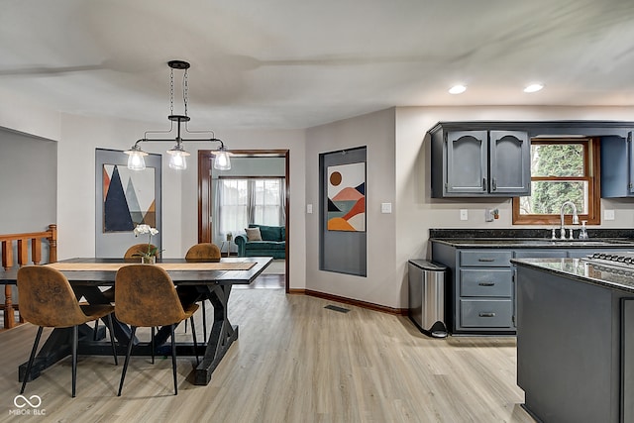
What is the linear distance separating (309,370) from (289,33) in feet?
7.89

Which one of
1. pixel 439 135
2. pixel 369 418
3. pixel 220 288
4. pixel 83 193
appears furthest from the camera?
pixel 83 193

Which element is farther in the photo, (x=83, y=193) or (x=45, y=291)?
(x=83, y=193)

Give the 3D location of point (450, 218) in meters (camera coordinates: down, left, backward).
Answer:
(0.08, -1.52, -4.14)

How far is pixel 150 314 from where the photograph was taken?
2.35 m

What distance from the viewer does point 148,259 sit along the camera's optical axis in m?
2.93

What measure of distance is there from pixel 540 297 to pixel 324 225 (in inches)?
133

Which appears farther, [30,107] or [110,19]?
[30,107]

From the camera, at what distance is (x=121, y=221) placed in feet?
16.1

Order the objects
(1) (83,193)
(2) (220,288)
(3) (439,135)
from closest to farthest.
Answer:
(2) (220,288), (3) (439,135), (1) (83,193)

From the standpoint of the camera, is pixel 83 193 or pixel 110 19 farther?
pixel 83 193

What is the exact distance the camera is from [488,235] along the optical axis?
4082 millimetres

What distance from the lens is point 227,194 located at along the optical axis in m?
9.55

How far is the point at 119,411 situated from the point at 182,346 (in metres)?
0.81

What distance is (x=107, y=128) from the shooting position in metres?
4.75

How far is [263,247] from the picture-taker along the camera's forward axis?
8.51 metres

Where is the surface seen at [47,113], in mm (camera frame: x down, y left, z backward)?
(-1149, 3162, -4246)

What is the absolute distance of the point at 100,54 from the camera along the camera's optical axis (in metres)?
2.81

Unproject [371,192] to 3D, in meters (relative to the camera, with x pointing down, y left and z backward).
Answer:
(-0.23, -0.68, -4.48)

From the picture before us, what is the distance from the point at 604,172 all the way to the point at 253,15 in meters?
4.08

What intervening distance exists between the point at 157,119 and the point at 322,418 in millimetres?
4214

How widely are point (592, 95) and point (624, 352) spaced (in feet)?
10.8

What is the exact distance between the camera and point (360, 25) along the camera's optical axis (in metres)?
2.37
